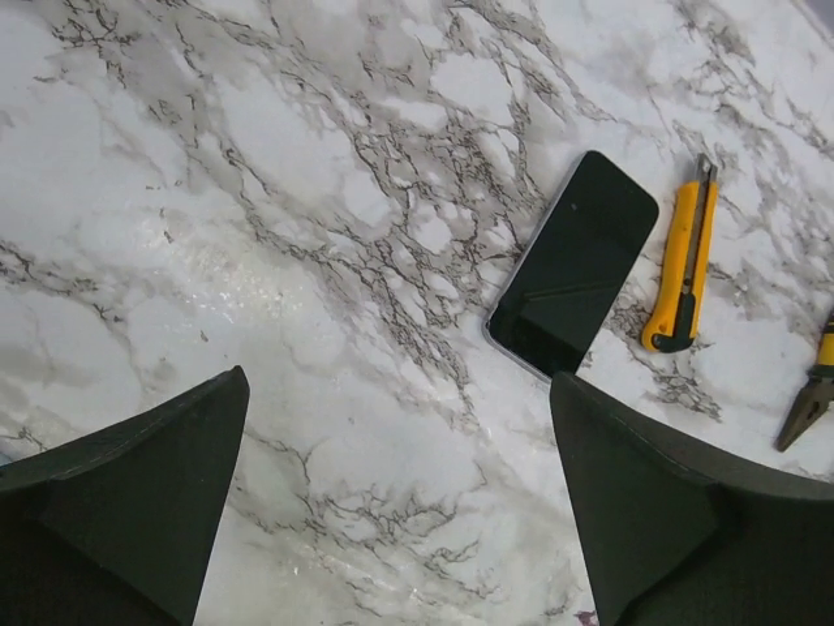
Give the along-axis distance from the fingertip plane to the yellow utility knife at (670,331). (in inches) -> 5.1
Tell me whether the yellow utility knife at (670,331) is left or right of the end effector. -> right
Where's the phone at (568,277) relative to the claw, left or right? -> right
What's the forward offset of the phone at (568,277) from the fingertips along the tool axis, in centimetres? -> 14.8
